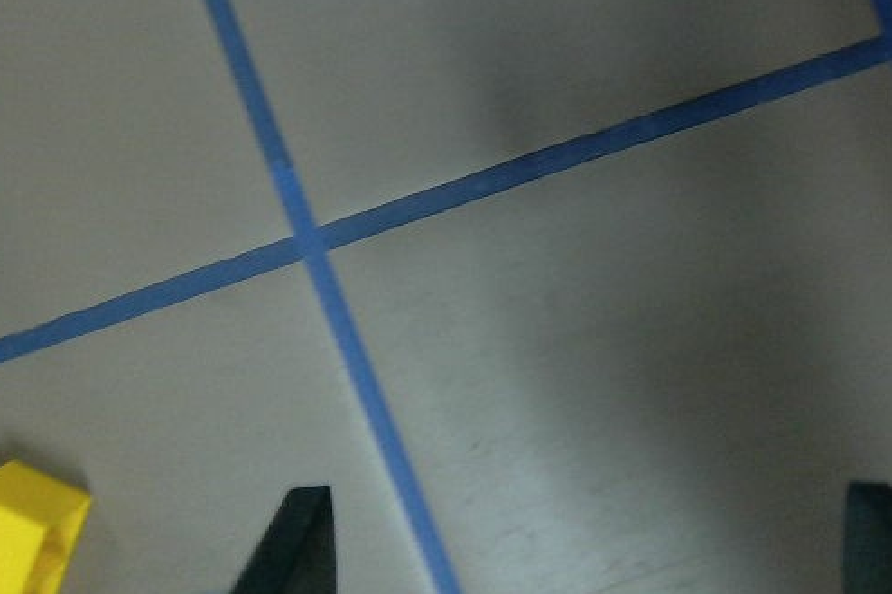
Input: Which gripper-frame move puts the fingers right at the yellow block at 15,520?
A) right 207 mm, down 83 mm, forward 144 mm B) right 207 mm, up 83 mm, forward 144 mm C) left 207 mm, down 83 mm, forward 144 mm D) left 207 mm, up 83 mm, forward 144 mm
Output: C
